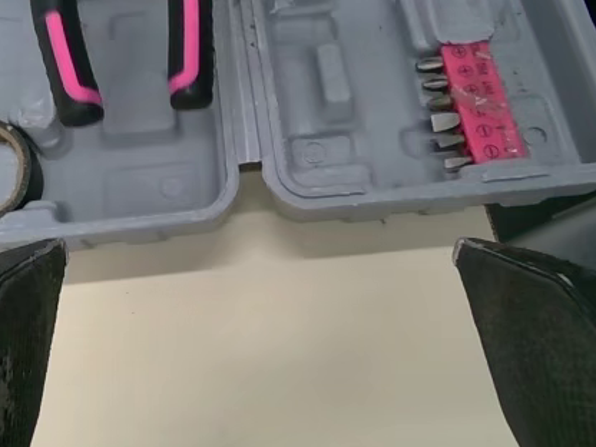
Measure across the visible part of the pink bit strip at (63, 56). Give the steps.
Actual span ≈ 2.6 cm
Edges: (44, 18), (87, 102)
Span in the image = sqrt((87 - 44)^2 + (102 - 18)^2) = 94 px
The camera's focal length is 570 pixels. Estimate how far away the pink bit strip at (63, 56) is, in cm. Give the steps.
Depth = focal length * actual span / span in the image = 570 * 2.6 / 94 = 15.8 cm
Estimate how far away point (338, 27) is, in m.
0.21
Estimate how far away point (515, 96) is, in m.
0.20
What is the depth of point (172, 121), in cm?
20.2
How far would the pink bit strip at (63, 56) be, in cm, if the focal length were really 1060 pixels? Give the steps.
Depth = focal length * actual span / span in the image = 1060 * 2.6 / 94 = 29.3 cm
